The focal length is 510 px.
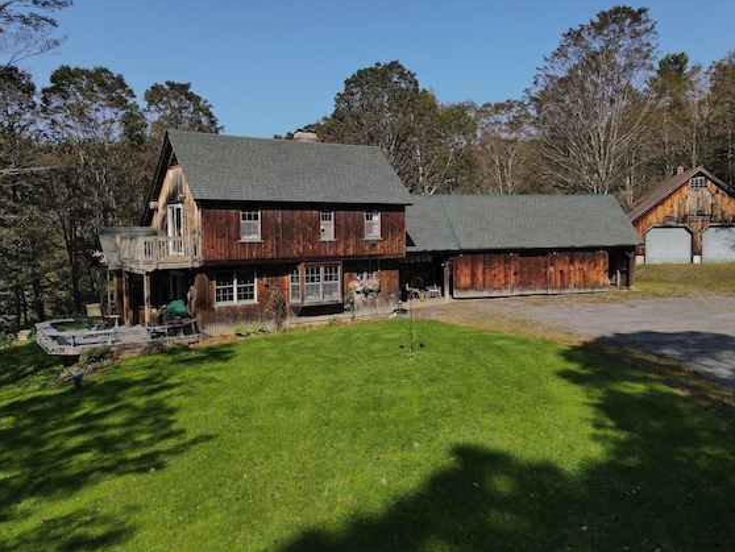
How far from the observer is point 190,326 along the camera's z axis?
842 inches

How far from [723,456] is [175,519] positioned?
930 cm

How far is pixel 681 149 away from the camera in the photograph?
53713 mm

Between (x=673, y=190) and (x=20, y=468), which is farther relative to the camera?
(x=673, y=190)

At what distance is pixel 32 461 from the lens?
1031cm

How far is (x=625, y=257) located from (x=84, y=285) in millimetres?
44242

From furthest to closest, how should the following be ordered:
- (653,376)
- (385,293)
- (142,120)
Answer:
(142,120) → (385,293) → (653,376)

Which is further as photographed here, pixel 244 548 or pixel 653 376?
pixel 653 376

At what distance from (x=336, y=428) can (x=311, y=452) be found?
1.06 meters

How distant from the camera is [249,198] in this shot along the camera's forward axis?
21.7 m

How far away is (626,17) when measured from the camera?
39.8 metres

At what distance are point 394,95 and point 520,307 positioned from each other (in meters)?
33.7

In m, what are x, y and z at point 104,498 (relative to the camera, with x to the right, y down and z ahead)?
(-4.36, 3.70, 8.61)

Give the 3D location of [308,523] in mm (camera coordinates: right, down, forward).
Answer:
(-865, 3664, 7615)

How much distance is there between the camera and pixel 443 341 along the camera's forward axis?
17946mm

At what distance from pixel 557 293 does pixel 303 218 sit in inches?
663

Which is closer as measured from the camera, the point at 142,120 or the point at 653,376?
the point at 653,376

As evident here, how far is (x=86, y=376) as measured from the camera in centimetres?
1638

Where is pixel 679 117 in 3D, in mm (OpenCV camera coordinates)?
(32778, -16638, 52788)

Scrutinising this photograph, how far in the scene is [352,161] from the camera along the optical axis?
2698cm

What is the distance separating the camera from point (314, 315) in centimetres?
2446

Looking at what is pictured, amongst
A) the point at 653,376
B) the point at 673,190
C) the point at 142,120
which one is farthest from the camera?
the point at 142,120

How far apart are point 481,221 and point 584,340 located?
1428cm
